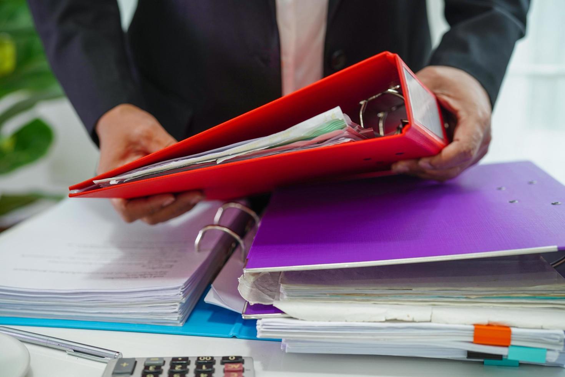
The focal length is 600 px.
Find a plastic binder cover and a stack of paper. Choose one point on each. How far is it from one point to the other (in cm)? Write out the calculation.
Plastic binder cover: pixel (306, 159), depth ≈ 46.3 cm
Stack of paper: pixel (256, 147), depth ≈ 46.1 cm
Offset in the image plane ≈ 4.0 cm
Depth offset = 46.3 - 46.1 = 0.2 cm
Straight-line distance = sqrt(offset in the image plane^2 + depth offset^2) = sqrt(4.0^2 + 0.2^2) = 4.0 cm
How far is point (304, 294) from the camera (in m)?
0.465
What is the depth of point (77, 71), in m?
0.660
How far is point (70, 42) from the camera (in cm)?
67.4
